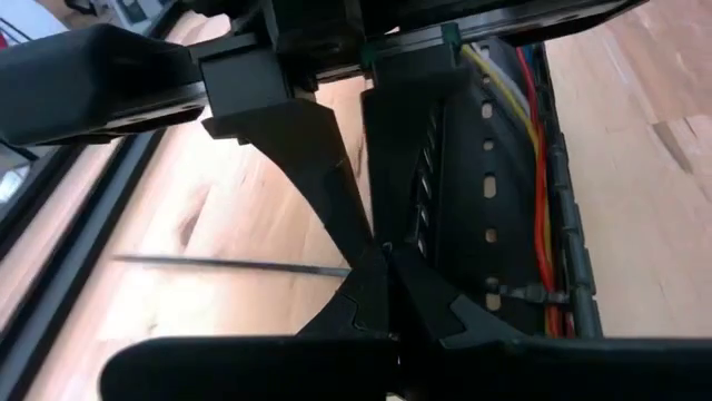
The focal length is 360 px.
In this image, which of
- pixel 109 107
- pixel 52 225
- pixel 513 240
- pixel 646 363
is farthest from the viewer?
pixel 52 225

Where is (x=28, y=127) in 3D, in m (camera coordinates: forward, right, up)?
(0.093, -0.087, 0.020)

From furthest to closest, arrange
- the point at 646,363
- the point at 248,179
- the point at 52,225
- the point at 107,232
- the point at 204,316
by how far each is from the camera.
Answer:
the point at 52,225 > the point at 107,232 > the point at 248,179 > the point at 204,316 > the point at 646,363

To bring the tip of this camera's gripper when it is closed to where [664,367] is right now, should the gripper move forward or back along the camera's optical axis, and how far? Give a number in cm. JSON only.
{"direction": "back", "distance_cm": 7.4}

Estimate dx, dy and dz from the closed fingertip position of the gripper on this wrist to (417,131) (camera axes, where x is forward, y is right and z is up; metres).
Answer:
(0.004, 0.008, 0.042)

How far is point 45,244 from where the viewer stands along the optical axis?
316 millimetres

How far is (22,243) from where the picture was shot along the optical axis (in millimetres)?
333

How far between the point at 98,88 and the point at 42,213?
0.36m

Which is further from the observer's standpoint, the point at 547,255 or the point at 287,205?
the point at 287,205

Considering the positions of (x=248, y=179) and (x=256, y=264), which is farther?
(x=248, y=179)

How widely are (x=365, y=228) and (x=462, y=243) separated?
0.05 m

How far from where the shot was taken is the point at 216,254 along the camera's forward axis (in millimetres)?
223

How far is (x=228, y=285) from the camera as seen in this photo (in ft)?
0.67

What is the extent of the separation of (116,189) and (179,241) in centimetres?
12.0

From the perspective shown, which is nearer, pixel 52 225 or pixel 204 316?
pixel 204 316

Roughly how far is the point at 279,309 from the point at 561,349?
16.2 cm

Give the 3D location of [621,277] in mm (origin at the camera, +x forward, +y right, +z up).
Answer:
(128, 94, -26)

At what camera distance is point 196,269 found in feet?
0.73

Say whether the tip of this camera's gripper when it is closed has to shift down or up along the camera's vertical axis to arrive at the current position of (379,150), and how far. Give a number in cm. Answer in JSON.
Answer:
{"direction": "up", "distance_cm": 3.6}

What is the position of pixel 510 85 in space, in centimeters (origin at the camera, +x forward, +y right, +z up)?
(16.6, 7.0, 5.5)

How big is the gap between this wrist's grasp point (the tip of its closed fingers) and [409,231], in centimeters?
2.1

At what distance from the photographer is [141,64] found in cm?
10.7

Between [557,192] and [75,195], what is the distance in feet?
1.36

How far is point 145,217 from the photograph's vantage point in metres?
0.28

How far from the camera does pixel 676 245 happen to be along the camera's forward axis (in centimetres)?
12.7

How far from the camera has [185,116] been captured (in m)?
0.13

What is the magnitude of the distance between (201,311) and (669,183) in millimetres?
229
